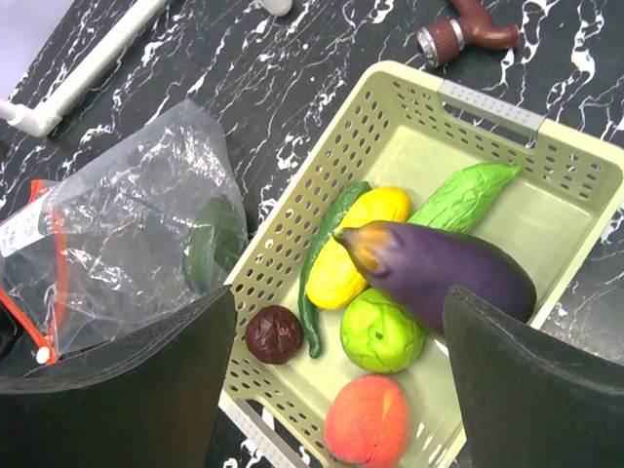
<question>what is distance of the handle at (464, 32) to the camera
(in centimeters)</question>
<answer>The depth is 38.0 cm.</answer>
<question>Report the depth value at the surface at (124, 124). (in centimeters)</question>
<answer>Depth: 60.0 cm.</answer>
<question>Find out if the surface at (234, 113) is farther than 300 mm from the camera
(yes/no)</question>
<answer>Yes</answer>
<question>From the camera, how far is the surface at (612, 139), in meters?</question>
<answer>The camera is 0.323 m from the surface at (612, 139).</answer>
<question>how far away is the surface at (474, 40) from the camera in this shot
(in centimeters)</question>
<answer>About 38.2 cm from the camera.</answer>
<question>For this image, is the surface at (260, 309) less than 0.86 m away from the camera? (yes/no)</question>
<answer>Yes</answer>
